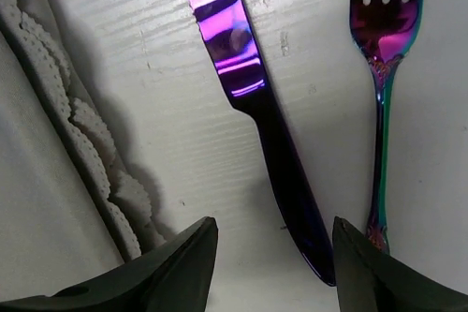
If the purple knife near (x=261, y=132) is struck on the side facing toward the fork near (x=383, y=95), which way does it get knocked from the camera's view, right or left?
left
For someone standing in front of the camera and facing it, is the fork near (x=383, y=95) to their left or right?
left
